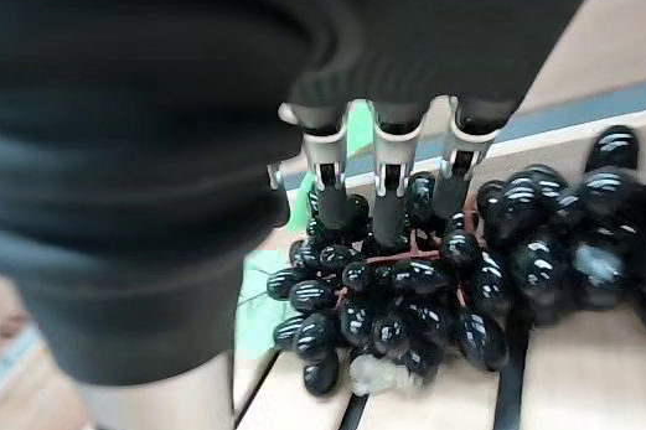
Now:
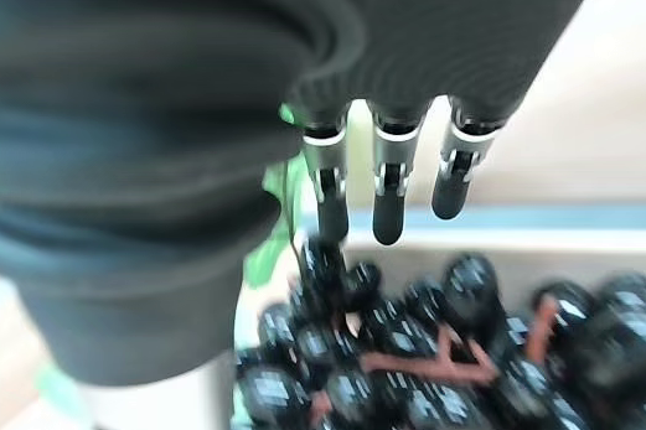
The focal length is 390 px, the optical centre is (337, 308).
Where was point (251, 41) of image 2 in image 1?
on the gripper
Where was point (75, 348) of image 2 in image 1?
on the gripper
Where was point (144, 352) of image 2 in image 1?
on the gripper
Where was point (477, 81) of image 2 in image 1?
on the gripper
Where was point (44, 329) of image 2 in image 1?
on the gripper
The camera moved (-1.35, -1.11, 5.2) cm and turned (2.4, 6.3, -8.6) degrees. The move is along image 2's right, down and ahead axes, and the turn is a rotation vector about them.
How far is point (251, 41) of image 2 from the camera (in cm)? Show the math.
In image 1: it moves with the camera, so can't triangulate
Estimated depth ≈ 4.3 cm
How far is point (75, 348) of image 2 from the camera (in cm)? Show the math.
In image 1: it moves with the camera, so can't triangulate
Estimated depth ≈ 6.3 cm
